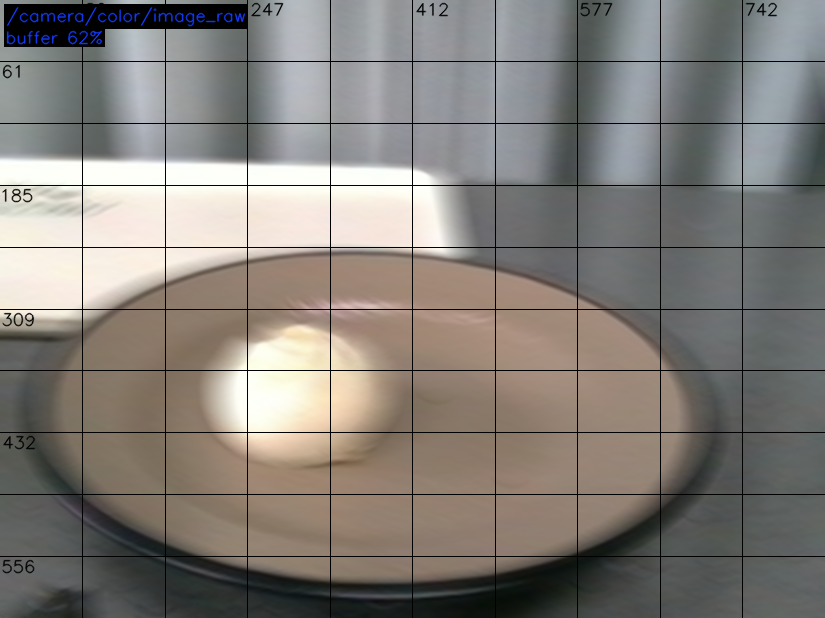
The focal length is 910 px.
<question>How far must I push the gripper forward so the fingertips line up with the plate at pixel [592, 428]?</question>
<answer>19.4 centimetres</answer>
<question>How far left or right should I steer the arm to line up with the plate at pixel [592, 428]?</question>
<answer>right by 7.0 centimetres</answer>
